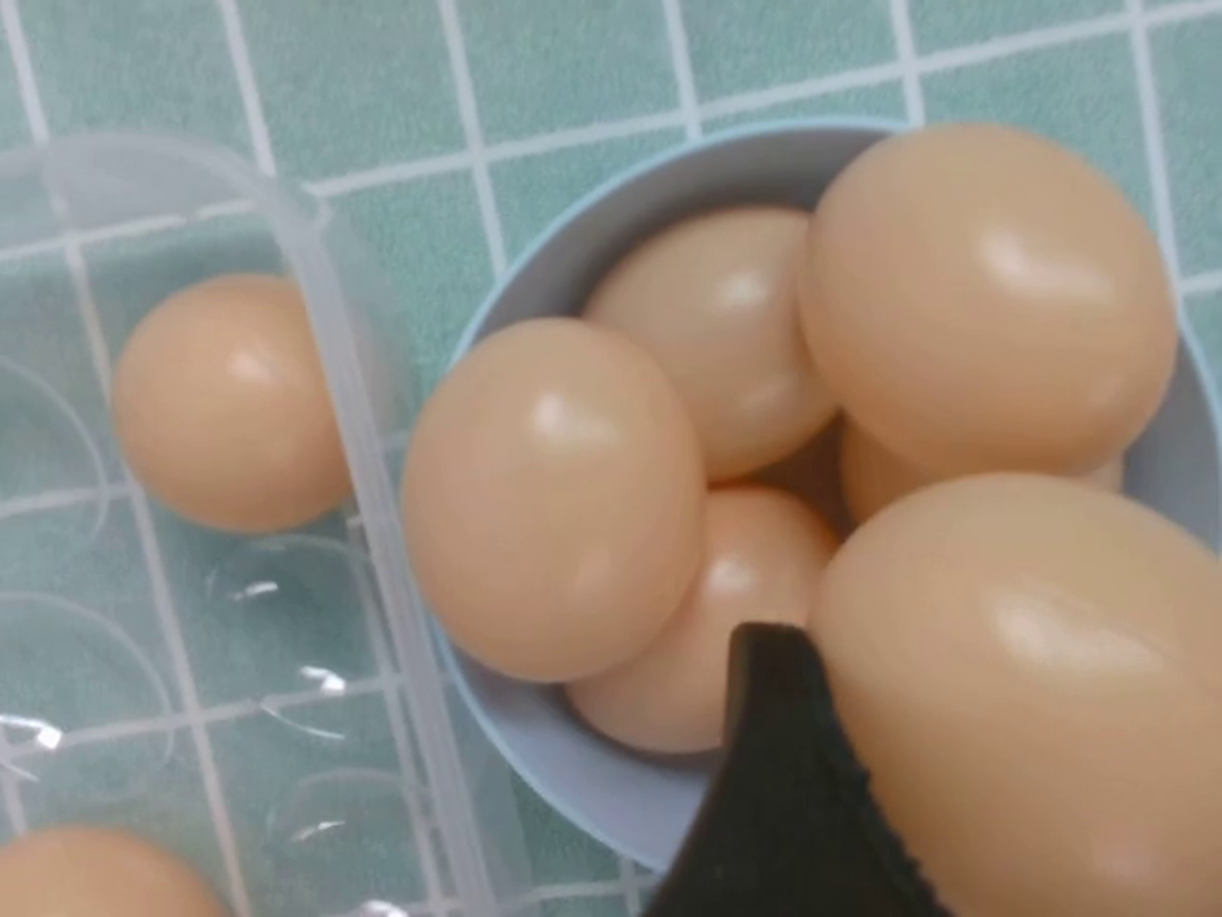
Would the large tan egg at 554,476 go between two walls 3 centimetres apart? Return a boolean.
false
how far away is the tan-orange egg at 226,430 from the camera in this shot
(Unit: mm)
About 190 millimetres.
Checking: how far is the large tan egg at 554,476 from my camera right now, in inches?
Maybe 6.1 inches.
